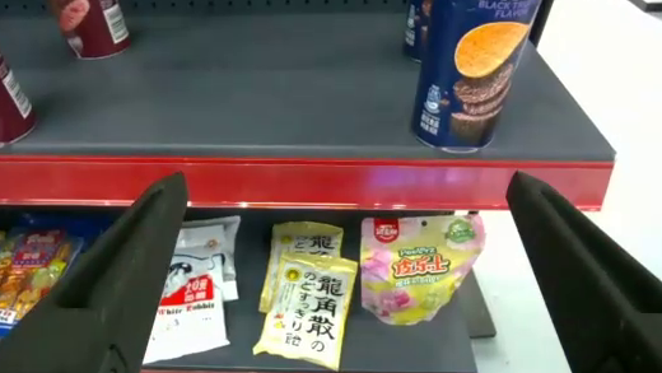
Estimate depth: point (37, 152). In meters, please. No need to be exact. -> 0.31 meters
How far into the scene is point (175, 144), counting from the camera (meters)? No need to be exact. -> 0.31 meters
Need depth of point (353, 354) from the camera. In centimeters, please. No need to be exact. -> 63 centimeters
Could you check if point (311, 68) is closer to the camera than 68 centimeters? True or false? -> True
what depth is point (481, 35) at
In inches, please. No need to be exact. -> 10 inches
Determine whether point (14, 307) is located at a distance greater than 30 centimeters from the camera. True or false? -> True
